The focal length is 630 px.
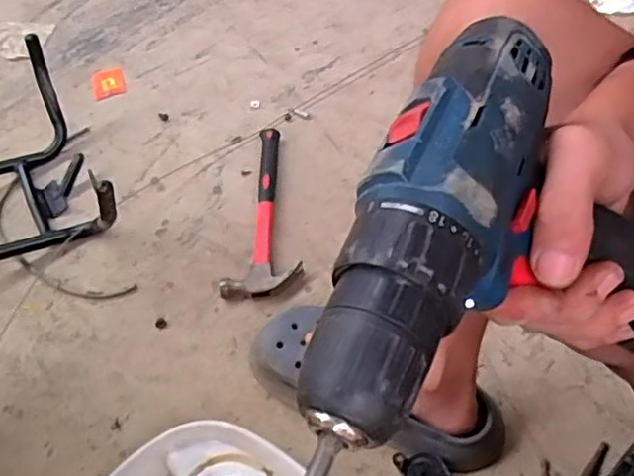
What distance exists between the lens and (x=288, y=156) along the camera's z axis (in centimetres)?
90.9

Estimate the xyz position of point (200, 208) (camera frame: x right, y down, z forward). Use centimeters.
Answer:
(-15.9, -4.2, 86.7)

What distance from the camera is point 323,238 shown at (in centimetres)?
83.3

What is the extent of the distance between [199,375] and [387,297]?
0.576 meters

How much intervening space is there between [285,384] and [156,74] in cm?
60.0

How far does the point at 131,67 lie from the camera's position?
3.437 feet

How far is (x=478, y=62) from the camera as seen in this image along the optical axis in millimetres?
237

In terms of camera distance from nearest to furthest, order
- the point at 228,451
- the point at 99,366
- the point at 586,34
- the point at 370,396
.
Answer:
the point at 370,396, the point at 586,34, the point at 228,451, the point at 99,366

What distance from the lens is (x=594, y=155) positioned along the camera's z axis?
23.9 centimetres

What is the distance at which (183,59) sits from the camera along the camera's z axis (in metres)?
1.042

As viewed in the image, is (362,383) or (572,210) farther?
(572,210)

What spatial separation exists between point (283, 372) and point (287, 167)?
1.063ft

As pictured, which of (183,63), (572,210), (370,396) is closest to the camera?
(370,396)

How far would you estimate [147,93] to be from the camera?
1.005 m

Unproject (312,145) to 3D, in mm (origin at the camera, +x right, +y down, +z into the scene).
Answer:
(-7, -136, 916)

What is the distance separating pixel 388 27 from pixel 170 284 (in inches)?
23.00

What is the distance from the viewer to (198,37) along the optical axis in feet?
3.534

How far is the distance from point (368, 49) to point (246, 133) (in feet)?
0.876

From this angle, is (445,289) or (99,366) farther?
(99,366)

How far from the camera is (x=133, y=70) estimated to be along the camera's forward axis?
1.045 meters

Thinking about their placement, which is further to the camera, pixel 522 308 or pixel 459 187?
pixel 522 308

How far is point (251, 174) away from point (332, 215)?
0.445 feet

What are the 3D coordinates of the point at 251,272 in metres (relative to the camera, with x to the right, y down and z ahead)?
(-0.080, 0.042, 0.788)
